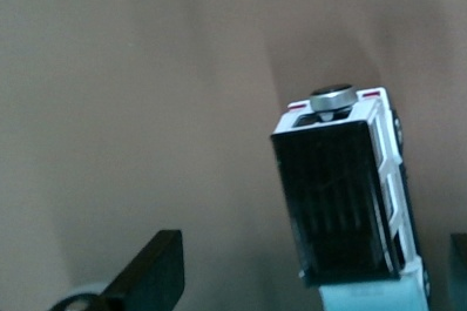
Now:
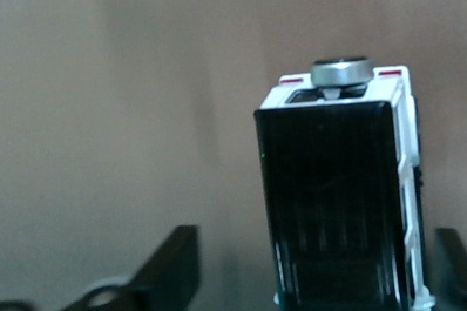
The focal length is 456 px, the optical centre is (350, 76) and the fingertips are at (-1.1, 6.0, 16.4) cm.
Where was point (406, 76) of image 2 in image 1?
[384, 95]
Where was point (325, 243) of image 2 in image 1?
[330, 226]
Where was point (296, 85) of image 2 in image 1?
[300, 110]
